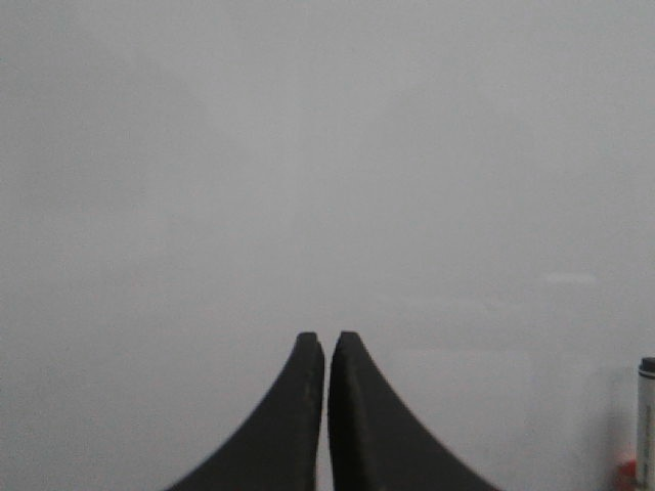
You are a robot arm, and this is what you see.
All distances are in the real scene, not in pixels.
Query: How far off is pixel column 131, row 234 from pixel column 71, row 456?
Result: 133 mm
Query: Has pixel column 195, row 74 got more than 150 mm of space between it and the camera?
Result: yep
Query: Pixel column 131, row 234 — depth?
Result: 290 mm
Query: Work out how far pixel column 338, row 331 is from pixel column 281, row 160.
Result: 103 mm
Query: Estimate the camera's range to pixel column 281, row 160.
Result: 286 mm
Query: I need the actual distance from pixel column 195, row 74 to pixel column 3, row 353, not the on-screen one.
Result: 194 mm
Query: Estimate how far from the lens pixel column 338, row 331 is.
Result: 289 mm
